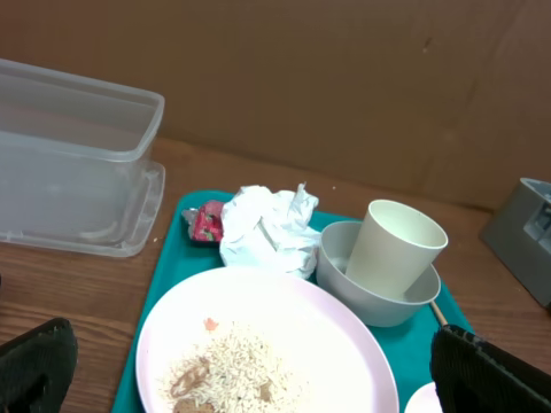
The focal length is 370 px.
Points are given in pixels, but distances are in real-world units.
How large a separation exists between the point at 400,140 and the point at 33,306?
54.7 cm

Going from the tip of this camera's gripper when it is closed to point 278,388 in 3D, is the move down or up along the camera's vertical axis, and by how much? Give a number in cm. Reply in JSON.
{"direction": "down", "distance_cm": 9.4}

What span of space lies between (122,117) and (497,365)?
1.418 ft

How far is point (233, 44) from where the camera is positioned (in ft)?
1.727

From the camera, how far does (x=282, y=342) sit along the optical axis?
0.299 meters

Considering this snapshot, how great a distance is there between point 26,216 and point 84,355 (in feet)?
0.464

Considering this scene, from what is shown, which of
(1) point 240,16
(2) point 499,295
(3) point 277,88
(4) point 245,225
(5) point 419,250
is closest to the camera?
(5) point 419,250

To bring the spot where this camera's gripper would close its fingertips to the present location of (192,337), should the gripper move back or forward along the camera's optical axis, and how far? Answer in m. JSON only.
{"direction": "forward", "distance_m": 0.179}

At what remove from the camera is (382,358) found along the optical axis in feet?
0.966

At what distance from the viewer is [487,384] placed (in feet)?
0.250

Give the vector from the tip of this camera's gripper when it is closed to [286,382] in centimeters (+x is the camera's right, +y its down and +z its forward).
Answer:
(1.3, 9.2, 17.2)

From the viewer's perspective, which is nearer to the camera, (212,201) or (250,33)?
(212,201)

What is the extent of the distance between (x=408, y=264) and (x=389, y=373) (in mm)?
94

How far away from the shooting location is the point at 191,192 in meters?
0.475

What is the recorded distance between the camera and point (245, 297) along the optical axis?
0.326m

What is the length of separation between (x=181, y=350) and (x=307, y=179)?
38.5cm

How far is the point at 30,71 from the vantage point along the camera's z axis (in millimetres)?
391

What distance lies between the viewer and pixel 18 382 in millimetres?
70

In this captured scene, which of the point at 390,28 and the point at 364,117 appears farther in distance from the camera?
the point at 364,117

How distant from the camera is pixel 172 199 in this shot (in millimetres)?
450

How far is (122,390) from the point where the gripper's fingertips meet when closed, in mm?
184

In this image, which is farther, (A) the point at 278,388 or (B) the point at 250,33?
(B) the point at 250,33

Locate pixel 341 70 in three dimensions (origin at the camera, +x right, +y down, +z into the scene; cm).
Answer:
(9.6, -19.9, 55.1)

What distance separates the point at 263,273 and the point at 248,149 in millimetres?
312

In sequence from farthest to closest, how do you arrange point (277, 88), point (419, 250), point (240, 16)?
point (277, 88)
point (240, 16)
point (419, 250)

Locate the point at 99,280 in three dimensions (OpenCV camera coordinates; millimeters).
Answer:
(-151, 63, 310)

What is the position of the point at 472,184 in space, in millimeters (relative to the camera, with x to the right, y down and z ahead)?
(342, -39, 665)
